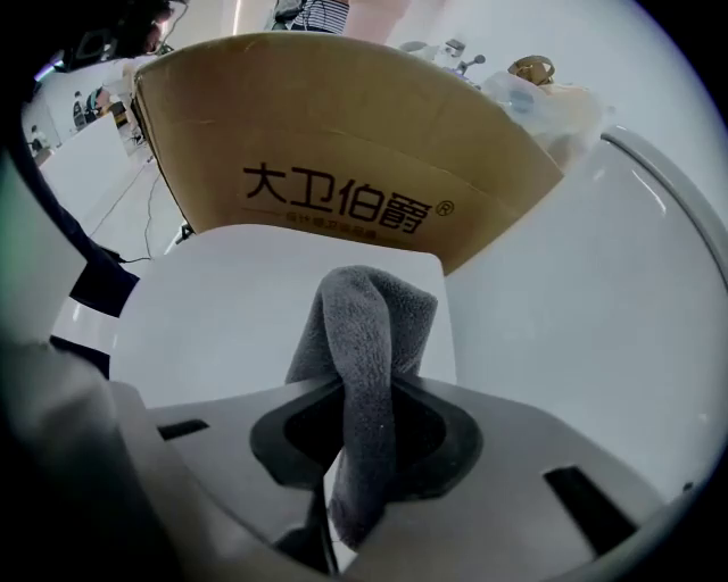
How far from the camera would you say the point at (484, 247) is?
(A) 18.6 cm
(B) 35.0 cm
B
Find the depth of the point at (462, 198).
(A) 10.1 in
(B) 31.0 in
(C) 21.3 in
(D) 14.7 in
A
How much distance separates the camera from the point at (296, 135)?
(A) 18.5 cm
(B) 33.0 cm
A
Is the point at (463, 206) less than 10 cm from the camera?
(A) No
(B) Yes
A
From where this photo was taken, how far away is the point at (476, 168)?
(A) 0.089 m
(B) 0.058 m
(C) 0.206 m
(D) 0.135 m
C
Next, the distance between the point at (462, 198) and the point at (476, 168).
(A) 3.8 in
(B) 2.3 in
B
